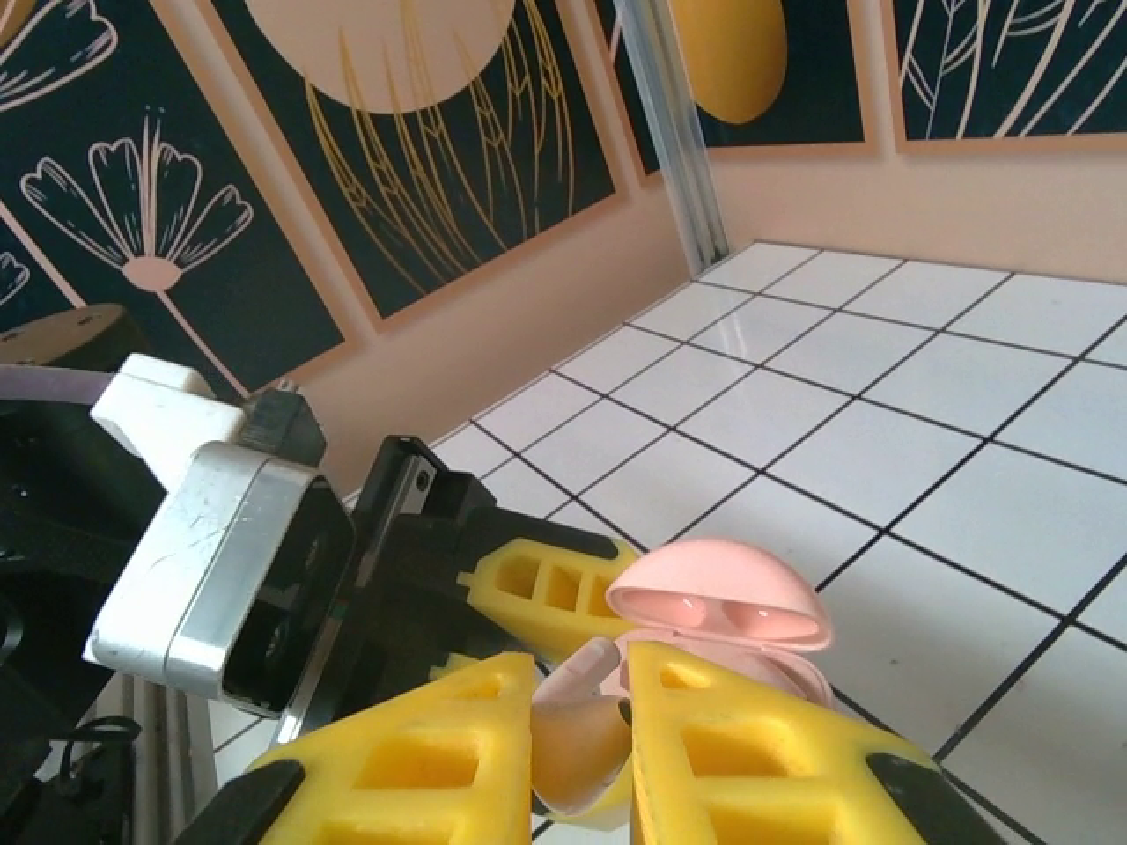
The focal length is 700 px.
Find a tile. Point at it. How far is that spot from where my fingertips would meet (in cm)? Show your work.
Where the fingertips would meet: at (578, 686), depth ≈ 9.3 cm
Tile: at (913, 652), depth ≈ 33.8 cm
Ahead = object depth − fingertip depth = 33.8 − 9.3 = 24.5 cm
Right of the fingertips ≈ 16.9 cm
Down from the fingertips ≈ 7.5 cm
Straight-line distance = √(ahead² + right² + down²) = √(24.5² + 16.9² + 7.5²) = 30.7 cm
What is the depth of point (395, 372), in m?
0.729
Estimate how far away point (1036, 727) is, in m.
0.291
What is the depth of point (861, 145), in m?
0.629
